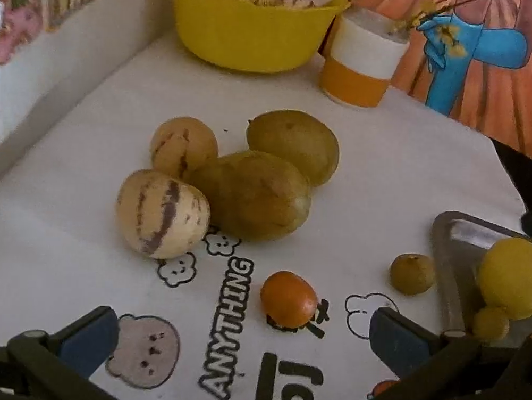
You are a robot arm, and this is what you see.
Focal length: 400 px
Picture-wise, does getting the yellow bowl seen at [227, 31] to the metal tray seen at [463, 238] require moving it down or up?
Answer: down
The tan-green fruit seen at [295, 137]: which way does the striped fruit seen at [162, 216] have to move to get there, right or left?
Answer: right
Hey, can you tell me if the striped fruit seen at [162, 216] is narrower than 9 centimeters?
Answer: yes
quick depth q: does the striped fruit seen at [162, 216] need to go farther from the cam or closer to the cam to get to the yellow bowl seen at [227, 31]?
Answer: farther
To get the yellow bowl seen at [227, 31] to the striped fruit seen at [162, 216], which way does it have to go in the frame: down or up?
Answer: down
